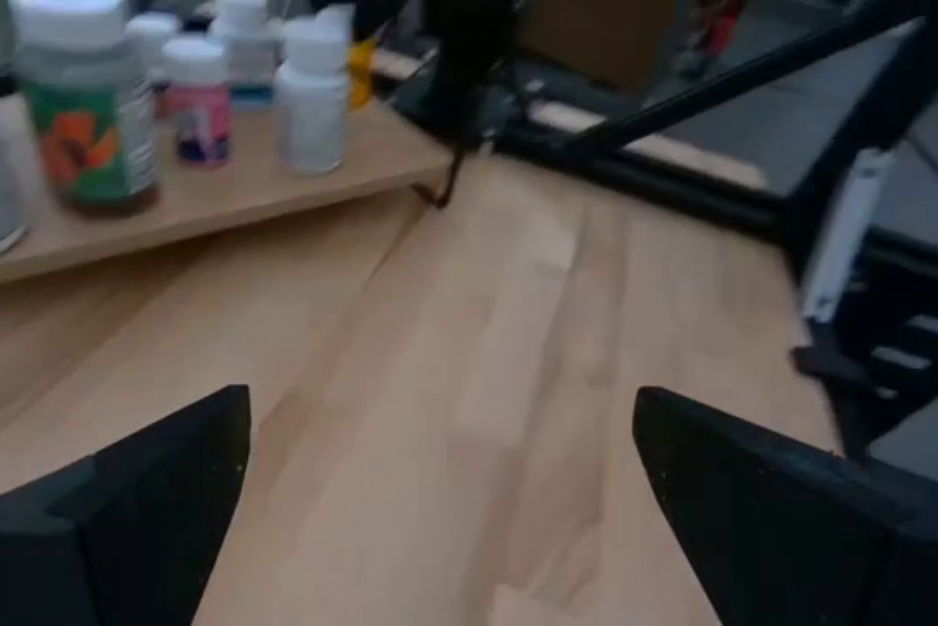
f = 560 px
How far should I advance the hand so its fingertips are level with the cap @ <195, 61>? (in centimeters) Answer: 28.1 cm
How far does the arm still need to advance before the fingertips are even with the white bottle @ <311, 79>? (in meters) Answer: 0.305 m
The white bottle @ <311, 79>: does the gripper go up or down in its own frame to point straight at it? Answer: up
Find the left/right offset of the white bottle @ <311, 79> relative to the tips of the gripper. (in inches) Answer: left 2.8 in
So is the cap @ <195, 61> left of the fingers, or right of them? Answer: left
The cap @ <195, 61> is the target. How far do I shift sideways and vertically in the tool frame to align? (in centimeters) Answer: left 13.9 cm; up 8.6 cm
